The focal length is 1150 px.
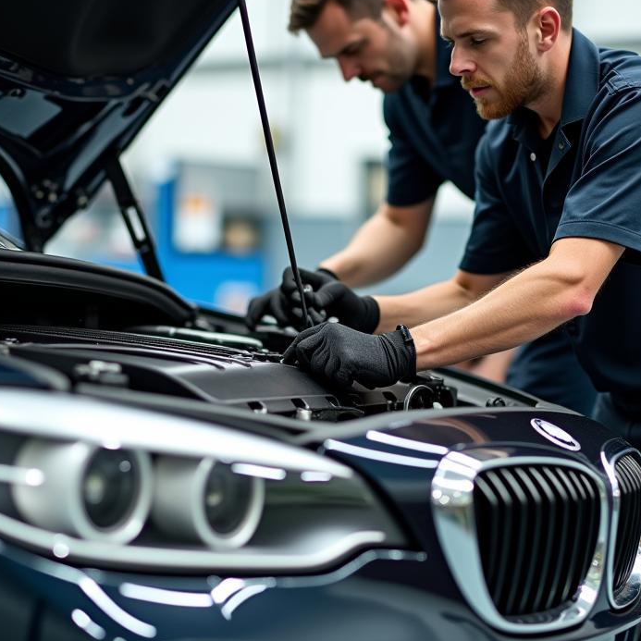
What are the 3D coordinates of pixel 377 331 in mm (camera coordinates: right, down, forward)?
(116, 23, 2337)

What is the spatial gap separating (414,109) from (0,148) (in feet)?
3.36

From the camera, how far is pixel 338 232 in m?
10.8

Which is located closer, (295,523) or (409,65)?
(295,523)

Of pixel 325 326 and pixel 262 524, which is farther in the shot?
pixel 325 326

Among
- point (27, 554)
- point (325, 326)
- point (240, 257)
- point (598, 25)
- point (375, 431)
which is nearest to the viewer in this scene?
point (27, 554)

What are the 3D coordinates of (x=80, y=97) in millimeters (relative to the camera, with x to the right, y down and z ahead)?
(-474, -441, 2296)

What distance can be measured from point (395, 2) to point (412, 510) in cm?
179

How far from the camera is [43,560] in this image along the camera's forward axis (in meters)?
1.01

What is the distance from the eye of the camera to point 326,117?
11165 mm

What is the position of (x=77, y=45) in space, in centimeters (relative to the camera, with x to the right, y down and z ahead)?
(-46, -52, 222)

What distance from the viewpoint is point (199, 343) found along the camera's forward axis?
6.34 feet

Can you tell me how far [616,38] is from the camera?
28.4 ft

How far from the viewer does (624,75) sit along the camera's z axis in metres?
1.85

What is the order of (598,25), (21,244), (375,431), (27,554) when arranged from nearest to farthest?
(27,554) → (375,431) → (21,244) → (598,25)

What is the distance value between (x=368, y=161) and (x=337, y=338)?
9.36 meters

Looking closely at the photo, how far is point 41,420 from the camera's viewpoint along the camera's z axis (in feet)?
3.49

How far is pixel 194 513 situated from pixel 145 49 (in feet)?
4.75

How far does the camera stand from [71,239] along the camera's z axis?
12.0 m

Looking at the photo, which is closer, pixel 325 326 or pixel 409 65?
pixel 325 326

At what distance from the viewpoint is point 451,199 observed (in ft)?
33.2

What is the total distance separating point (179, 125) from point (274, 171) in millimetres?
11054

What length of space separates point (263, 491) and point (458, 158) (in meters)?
1.79
